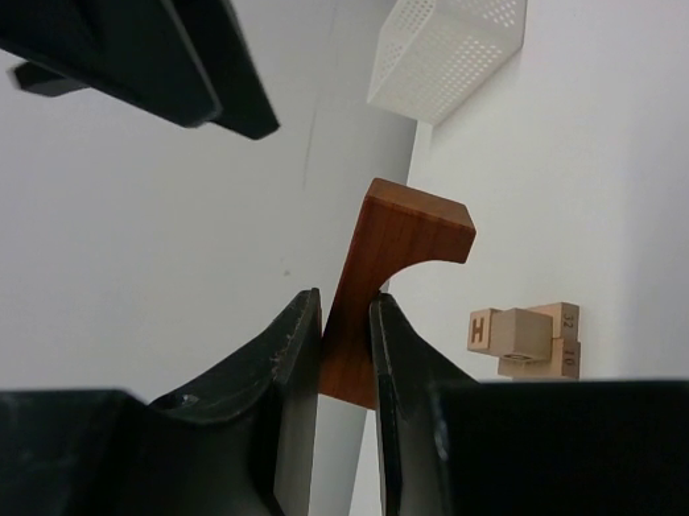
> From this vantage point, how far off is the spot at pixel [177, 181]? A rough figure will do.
About 29 inches.
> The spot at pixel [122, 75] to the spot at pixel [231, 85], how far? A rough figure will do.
About 2 inches.
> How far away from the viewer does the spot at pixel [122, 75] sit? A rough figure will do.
About 6 inches.
